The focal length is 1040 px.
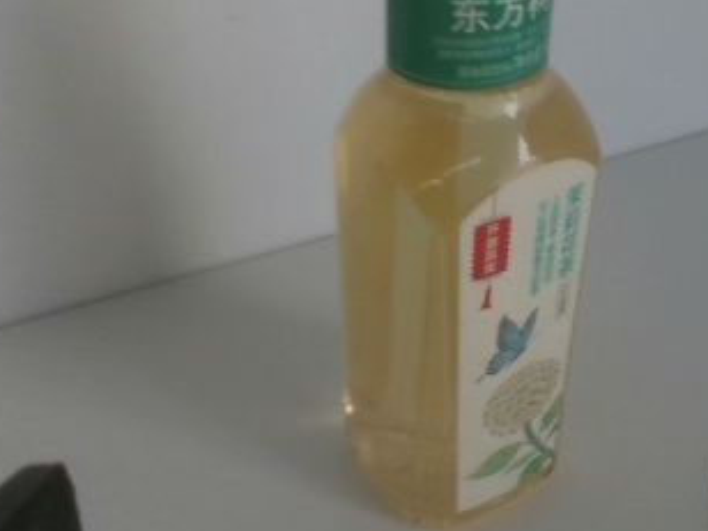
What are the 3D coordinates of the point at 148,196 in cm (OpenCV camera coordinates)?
(-8.5, -2.9, 43.2)

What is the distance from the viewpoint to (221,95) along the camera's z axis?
1.373 feet

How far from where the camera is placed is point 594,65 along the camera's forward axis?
479mm

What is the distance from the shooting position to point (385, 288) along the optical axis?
11.28 inches

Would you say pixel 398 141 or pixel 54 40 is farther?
pixel 54 40

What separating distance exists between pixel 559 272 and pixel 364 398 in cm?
7.8

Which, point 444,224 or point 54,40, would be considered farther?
point 54,40

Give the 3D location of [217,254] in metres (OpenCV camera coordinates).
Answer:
(-0.060, -0.005, 0.461)

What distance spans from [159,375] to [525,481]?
15.5 cm

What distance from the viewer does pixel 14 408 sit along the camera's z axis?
0.401m

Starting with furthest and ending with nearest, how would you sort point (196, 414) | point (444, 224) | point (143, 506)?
point (196, 414) > point (143, 506) > point (444, 224)

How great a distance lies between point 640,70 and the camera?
1.613 feet

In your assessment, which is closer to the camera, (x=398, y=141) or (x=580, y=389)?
(x=398, y=141)

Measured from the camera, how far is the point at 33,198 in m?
0.413

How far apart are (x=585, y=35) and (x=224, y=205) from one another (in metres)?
0.179

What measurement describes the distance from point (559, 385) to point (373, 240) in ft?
0.276

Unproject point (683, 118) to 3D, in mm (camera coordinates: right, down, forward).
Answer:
(165, -74, 521)

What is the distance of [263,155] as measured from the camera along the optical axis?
44.2 cm

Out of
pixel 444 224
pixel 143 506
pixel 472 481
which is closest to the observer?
pixel 444 224

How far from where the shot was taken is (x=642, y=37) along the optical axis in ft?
1.581

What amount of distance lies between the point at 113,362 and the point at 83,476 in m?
0.063

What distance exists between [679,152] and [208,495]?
31.2 centimetres

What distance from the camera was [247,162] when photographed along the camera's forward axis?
17.35 inches
